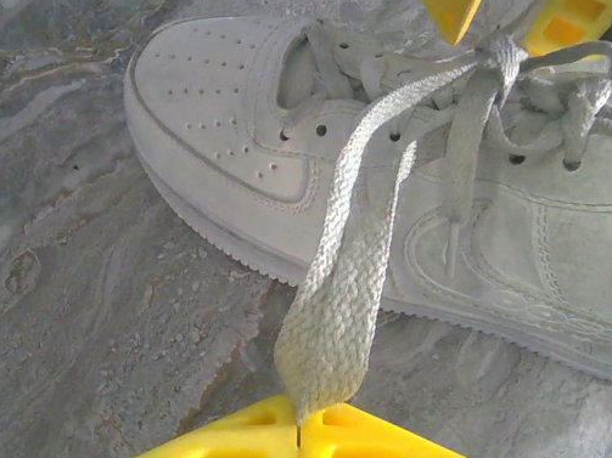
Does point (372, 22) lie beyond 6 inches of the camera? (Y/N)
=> Y.
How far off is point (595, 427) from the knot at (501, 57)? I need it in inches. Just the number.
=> 6.3
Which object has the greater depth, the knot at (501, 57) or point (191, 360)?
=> point (191, 360)
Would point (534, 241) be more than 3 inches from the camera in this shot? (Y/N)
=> Y.
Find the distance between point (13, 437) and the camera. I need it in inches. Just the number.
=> 8.2
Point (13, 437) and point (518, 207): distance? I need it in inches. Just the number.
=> 9.0
